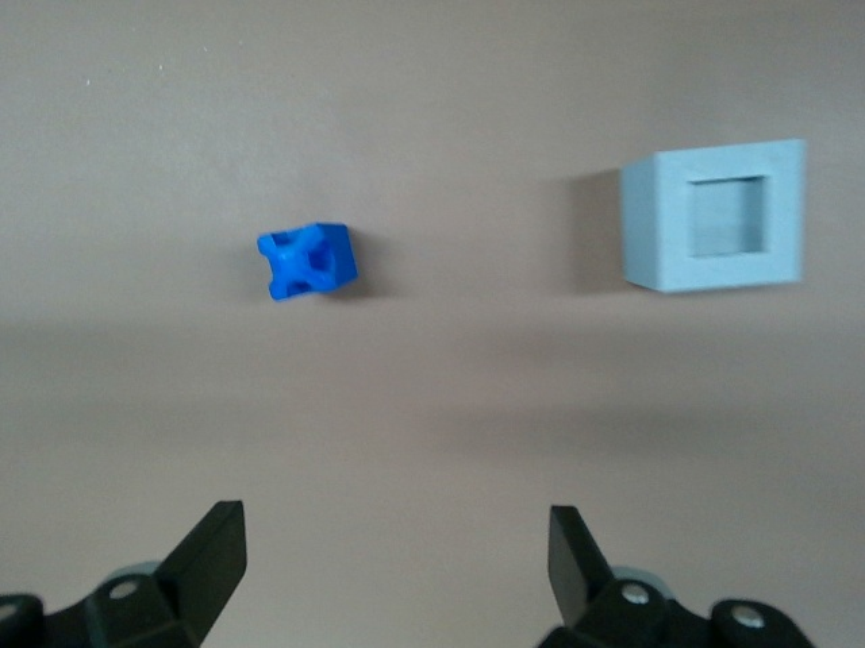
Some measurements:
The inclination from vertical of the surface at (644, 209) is 0 degrees.
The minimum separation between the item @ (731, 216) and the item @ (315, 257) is 0.206 meters.
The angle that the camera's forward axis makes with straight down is 10 degrees.
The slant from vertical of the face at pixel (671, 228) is 88 degrees.
